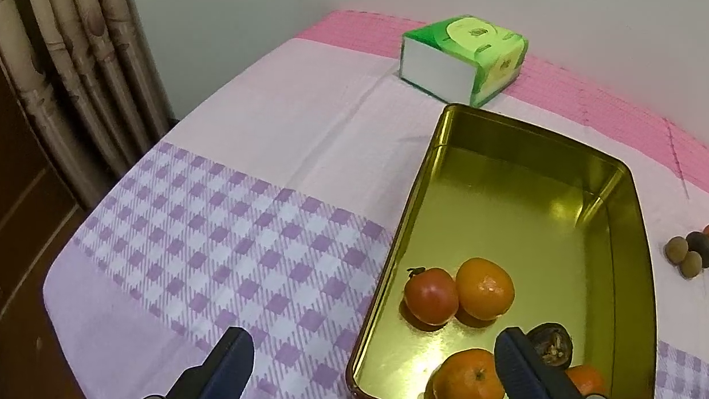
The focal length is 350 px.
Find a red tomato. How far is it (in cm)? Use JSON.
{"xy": [430, 297], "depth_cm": 20.4}
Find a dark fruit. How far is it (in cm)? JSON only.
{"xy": [551, 345], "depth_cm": 18.9}
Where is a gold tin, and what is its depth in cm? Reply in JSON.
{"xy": [491, 121], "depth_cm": 27.6}
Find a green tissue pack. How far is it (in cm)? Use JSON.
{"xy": [463, 58], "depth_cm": 31.0}
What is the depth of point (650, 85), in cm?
38.0
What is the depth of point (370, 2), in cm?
49.8
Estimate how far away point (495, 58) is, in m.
0.317
